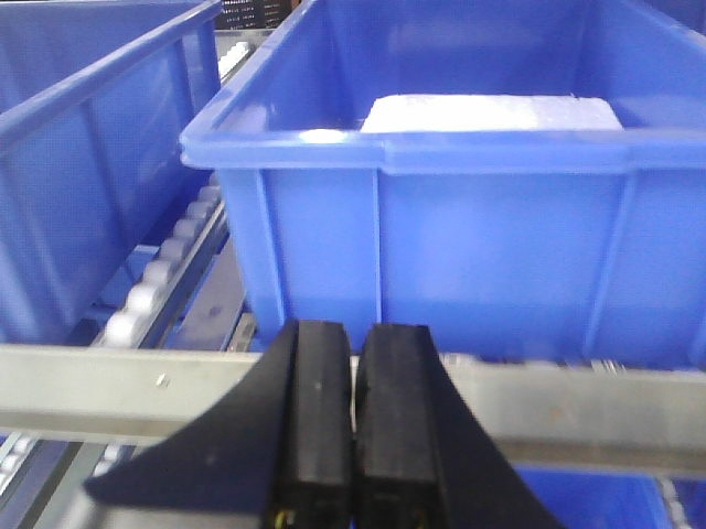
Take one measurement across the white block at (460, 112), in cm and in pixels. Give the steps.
Actual span ≈ 23.7 cm
Endpoints: (368, 114), (612, 111)
Apparent span = √((612 - 368)² + (114 - 111)²) = 244 px
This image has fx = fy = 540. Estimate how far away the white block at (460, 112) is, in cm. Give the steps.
Depth = focal length × actual span / apparent span = 540 × 23.7 / 244 = 52.5 cm
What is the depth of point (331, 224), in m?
0.34
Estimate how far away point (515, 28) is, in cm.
67.3
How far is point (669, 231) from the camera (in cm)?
32.0
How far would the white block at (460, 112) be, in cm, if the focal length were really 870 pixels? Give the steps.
Depth = focal length × actual span / apparent span = 870 × 23.7 / 244 = 84.5 cm
